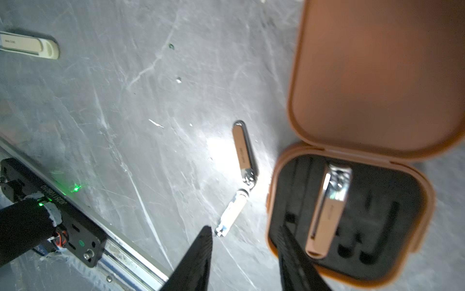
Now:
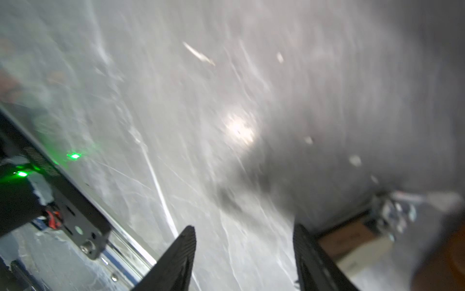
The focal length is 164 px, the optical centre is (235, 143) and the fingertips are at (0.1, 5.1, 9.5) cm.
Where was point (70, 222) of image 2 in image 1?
[74, 238]
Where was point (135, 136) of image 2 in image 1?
[124, 167]
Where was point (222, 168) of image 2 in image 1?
[175, 179]
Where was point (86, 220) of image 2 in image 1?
[88, 232]
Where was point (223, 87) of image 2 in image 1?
[169, 138]
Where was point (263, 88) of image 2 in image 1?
[186, 137]
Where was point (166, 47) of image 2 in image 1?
[139, 120]
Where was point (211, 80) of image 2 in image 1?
[163, 135]
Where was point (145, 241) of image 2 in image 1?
[132, 241]
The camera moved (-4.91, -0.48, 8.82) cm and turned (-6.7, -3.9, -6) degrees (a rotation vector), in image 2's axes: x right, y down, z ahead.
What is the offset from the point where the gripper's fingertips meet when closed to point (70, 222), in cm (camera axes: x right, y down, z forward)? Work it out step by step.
Match in image 1: (74, 238)
Lens distortion: small, but non-square pixels can throw off triangulation
Depth ≈ 17.4 cm
Right of the camera ≈ -17.7 cm
Down from the camera ≈ 7.9 cm
Offset = (right, down, depth) − fingertips = (-17.7, 7.9, 17.4) − (0.1, 5.1, 9.5) = (-17.8, 2.8, 7.9) cm
Would closing now pinch that exact spot? no
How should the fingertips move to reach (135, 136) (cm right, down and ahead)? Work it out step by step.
Match in image 1: (124, 167)
Lens distortion: small
Without the rotation = (124, 167) rotated by (6.7, 3.9, 6) degrees = (139, 137)
Parallax in x = 139 − 135 = 4 px, too small to triangulate
Depth ≈ 11.6 cm
Right of the camera = (x − centre x) × depth / focal length = (135 − 235) × 11.6 / 164 = -7.1 cm
Down from the camera = (y − centre y) × depth / focal length = (136 − 143) × 11.6 / 164 = -0.5 cm
Offset = (right, down, depth) − fingertips = (-7.1, -0.5, 11.6) − (0.1, 5.1, 9.5) = (-7.2, -5.6, 2.1) cm
Would closing now pinch that exact spot? no
